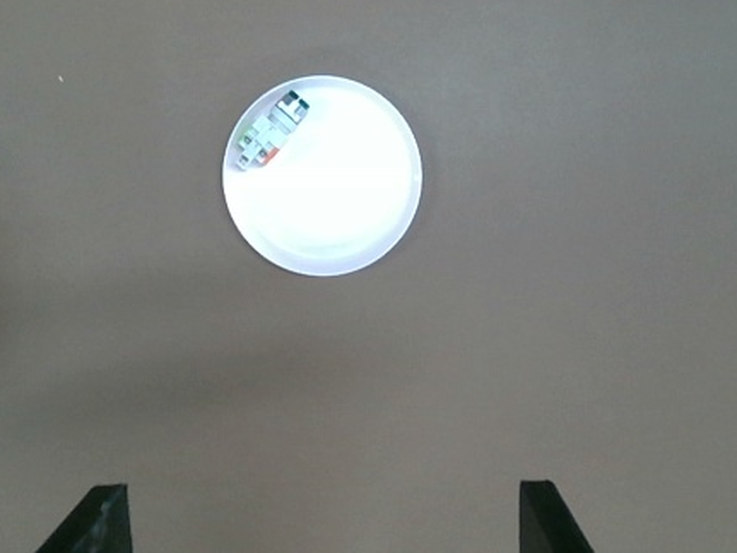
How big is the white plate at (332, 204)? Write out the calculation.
Real size ≈ 18.4 cm
Edge pixels: (322, 76), (322, 274)
Apparent size = 274 − 76 = 198 px
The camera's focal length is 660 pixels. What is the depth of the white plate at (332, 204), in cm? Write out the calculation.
Depth = focal length × real size ÷ apparent size = 660 × 18.4 ÷ 198 = 61.3 cm
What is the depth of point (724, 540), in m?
0.702
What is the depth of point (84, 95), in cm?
61.1
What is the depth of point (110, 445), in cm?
65.3
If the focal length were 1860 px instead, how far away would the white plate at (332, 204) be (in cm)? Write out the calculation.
Depth = focal length × real size ÷ apparent size = 1860 × 18.4 ÷ 198 = 172.8 cm
